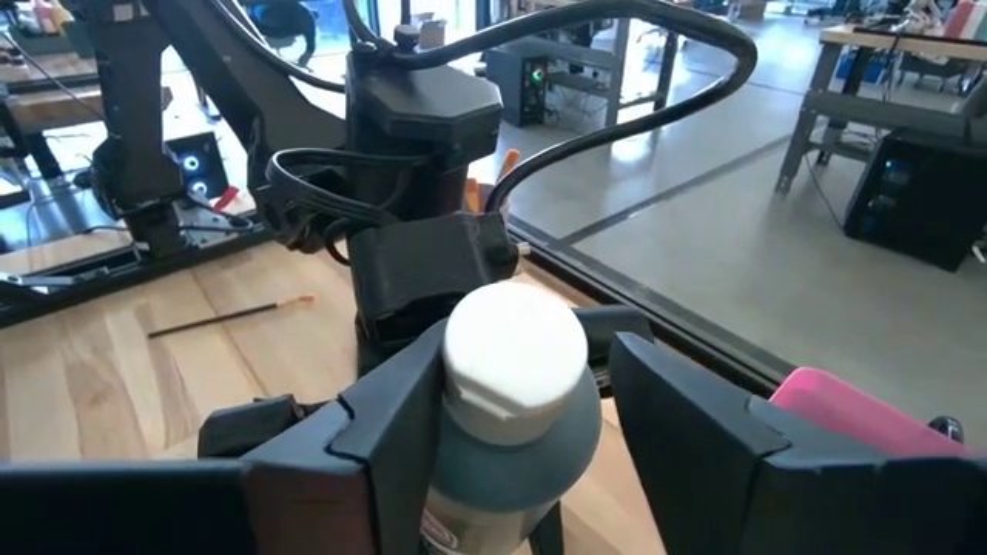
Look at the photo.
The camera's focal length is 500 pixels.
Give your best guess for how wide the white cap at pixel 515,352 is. 2.5 centimetres
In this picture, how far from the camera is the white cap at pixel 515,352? 9.0 centimetres
